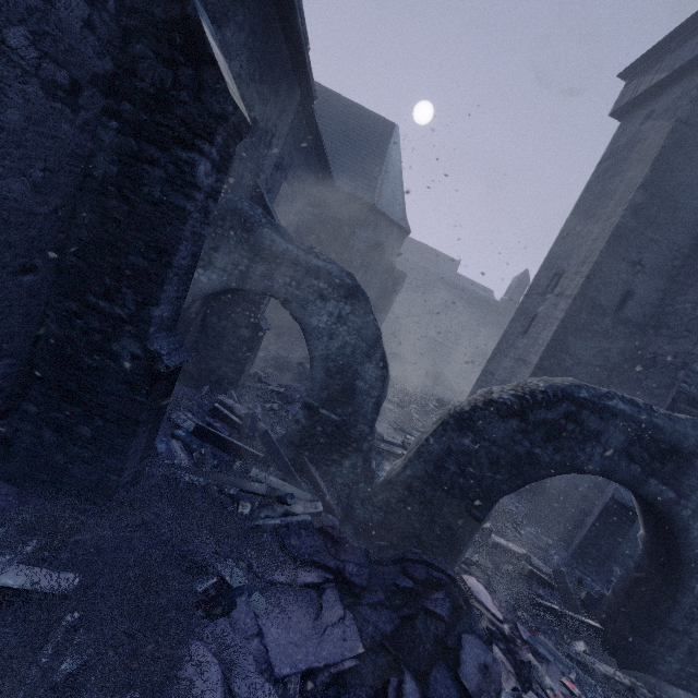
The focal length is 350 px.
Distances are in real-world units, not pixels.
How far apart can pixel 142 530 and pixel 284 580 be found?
1809 millimetres

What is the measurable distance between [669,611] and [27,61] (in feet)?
32.4

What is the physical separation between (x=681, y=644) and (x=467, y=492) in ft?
12.9

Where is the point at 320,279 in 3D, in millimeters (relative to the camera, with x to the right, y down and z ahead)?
(-523, -1254, 6320)

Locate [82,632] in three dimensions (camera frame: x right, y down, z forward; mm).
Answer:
(-2316, 2458, 3031)

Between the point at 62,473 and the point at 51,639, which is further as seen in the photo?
the point at 62,473

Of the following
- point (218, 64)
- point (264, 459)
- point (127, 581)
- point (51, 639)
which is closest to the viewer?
point (51, 639)

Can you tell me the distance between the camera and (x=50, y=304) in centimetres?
378

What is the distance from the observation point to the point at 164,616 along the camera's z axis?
326 centimetres

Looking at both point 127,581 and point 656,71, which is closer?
point 127,581

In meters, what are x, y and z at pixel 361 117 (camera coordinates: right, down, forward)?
(0.64, -11.77, 17.72)

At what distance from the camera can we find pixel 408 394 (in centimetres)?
1742

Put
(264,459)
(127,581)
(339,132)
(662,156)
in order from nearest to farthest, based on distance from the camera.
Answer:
(127,581), (264,459), (662,156), (339,132)

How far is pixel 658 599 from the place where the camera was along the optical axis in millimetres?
5422

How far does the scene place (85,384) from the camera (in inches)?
154

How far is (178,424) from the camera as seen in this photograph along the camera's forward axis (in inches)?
260

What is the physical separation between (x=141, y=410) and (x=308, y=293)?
3360 mm

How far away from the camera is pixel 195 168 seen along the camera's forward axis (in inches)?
136

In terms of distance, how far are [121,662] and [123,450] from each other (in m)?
2.00

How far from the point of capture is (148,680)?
286 centimetres

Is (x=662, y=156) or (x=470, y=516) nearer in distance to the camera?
(x=470, y=516)

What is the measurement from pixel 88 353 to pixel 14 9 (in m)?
2.87

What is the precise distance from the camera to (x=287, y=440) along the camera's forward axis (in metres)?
6.71
